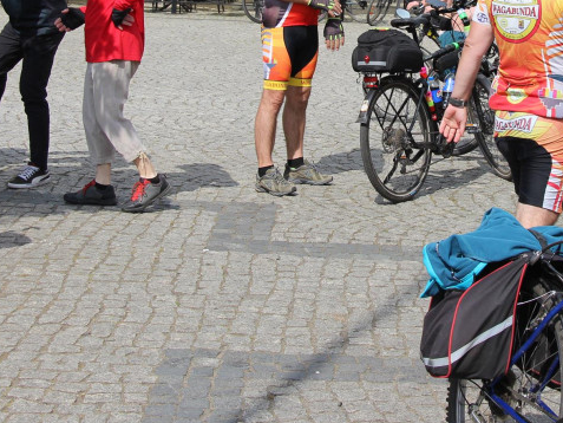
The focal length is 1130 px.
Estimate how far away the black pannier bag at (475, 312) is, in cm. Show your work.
Edge pixels: (524, 253), (489, 379)
Real span ≈ 34.7 cm
Span in pixels = √((524 - 489)² + (379 - 253)²) = 131 px
Depth = focal length · real span / span in pixels = 1130 · 34.7 / 131 = 299.3 cm
